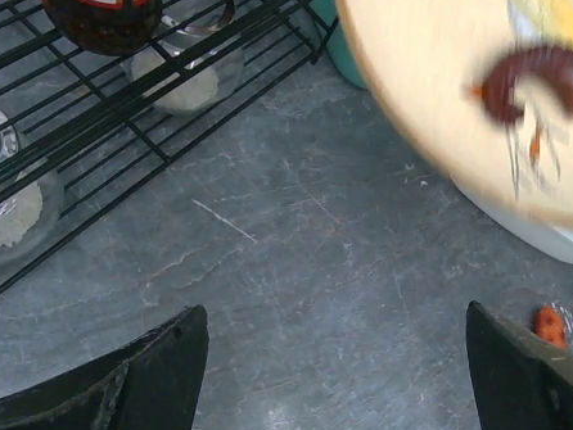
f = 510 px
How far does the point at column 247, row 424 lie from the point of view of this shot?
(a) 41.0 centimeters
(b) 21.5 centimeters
a
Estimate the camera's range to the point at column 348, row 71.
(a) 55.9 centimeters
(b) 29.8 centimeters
a
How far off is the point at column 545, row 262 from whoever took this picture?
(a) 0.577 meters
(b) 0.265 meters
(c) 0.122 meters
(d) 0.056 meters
a
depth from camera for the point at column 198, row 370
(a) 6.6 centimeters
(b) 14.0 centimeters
b
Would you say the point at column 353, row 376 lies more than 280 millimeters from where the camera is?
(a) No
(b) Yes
b
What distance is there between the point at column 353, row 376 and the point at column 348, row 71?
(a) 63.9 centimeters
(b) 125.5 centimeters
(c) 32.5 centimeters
c
